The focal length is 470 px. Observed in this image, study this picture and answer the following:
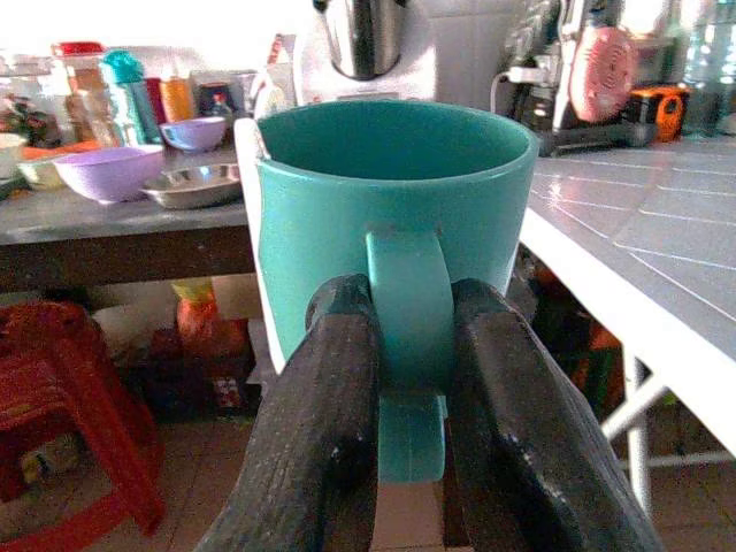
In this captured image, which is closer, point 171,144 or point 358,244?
point 358,244

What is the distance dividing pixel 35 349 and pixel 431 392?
99.0cm

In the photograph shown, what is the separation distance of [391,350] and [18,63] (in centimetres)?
139.7

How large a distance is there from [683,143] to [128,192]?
0.877m

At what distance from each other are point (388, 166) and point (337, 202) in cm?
8.1

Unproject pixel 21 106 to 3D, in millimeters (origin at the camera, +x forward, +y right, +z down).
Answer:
(1043, -772, -368)

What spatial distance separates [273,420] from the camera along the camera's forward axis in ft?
0.199

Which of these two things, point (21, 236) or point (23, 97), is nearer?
point (21, 236)

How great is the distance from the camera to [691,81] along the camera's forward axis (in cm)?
79.2

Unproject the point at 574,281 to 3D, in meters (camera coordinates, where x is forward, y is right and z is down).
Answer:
(0.392, 0.172, 0.008)

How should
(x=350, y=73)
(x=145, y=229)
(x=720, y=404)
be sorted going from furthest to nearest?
(x=350, y=73), (x=145, y=229), (x=720, y=404)

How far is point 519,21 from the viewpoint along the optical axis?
100.0 centimetres

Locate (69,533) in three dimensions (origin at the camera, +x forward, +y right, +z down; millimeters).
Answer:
(916, -582, 508)

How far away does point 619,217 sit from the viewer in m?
0.464

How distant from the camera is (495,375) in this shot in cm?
6.5

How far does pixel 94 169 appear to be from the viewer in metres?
0.623

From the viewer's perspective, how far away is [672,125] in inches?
30.64

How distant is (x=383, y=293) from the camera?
8.3cm

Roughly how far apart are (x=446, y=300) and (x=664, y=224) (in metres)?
0.444

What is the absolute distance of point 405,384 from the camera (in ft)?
0.265

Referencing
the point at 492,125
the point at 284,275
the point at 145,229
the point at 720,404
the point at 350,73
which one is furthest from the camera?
the point at 350,73

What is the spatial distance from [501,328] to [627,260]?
1.149 feet

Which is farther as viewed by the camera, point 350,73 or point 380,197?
point 350,73
